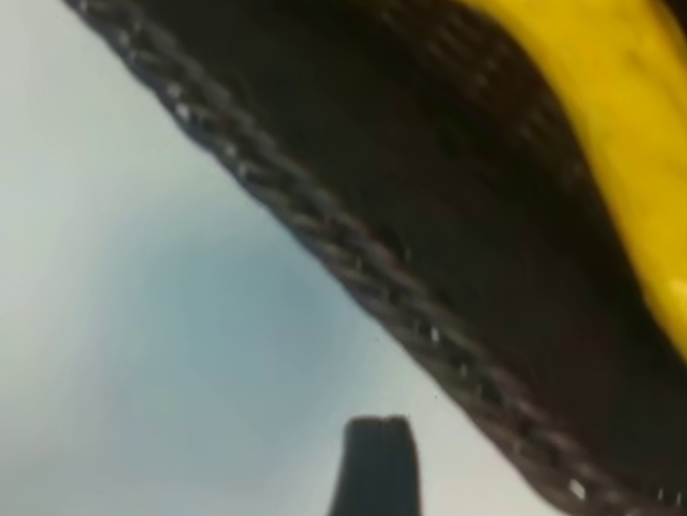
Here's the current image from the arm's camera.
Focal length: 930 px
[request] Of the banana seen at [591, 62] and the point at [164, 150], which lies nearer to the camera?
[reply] That would be the banana seen at [591, 62].
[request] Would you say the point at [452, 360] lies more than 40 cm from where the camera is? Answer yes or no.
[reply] no
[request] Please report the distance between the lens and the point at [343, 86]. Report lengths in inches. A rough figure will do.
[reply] The depth is 11 in.
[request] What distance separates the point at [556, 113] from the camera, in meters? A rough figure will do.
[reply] 0.28 m.
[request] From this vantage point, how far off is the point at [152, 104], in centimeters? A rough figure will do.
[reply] Depth: 33 cm.
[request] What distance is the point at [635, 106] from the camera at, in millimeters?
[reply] The camera is 249 mm from the point at [635, 106].
